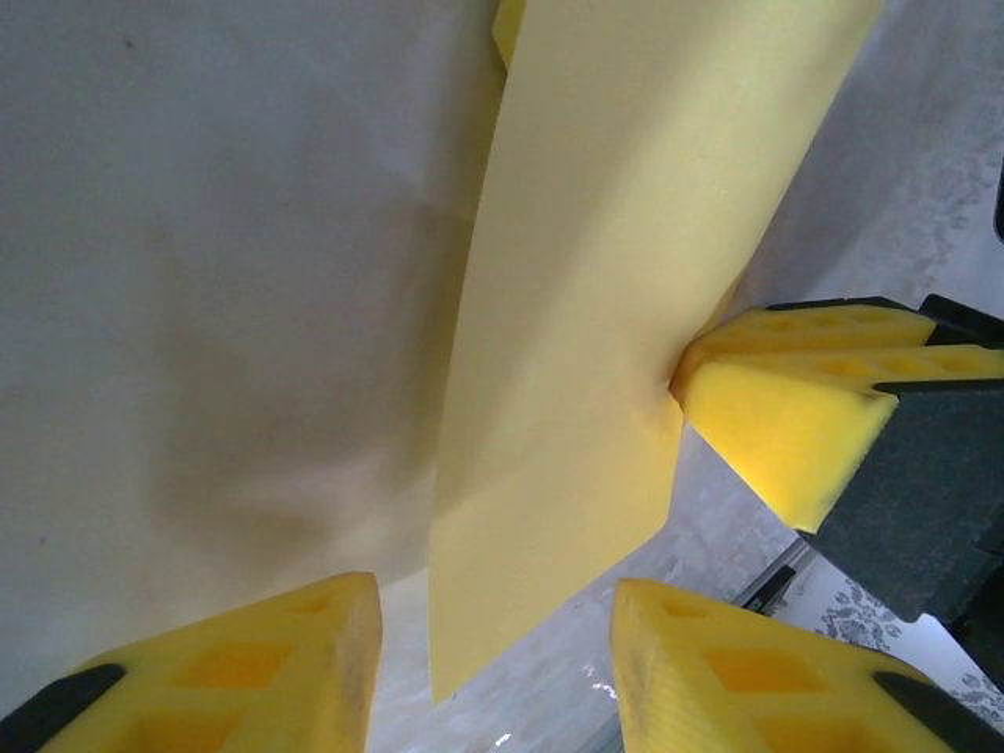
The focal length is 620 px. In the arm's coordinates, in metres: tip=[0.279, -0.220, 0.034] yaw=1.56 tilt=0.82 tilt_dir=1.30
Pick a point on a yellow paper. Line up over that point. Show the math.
Yellow paper: at (661, 118)
Where the gripper would land: (412, 533)
Offset right in the image ≈ 0.053 m
Offset up in the image ≈ 0.059 m
Image right, in the arm's axes = (cos(yaw), sin(yaw)) = (cos(1.56), sin(1.56)) = (0.011, 1.000)
Image up, in the arm's axes = (-sin(yaw), cos(yaw)) = (-1.000, 0.011)
Move = offset right × image right + offset up × image up = 0.053 × (0.011, 1.000) + 0.059 × (-1.000, 0.011) = (-0.058, 0.054) m
Target = tip + move = (0.279, -0.220) + (-0.058, 0.054) = (0.221, -0.166) m
Distance to move = √((-0.058)² + 0.054²) = 0.079 m
Lined up before the move (within 0.02 m)? 0.079 ≥ 0.02, so no
